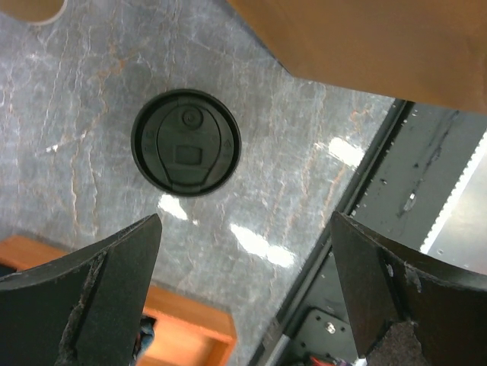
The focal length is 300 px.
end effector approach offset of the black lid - 10 cm
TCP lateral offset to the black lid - Left 5 cm
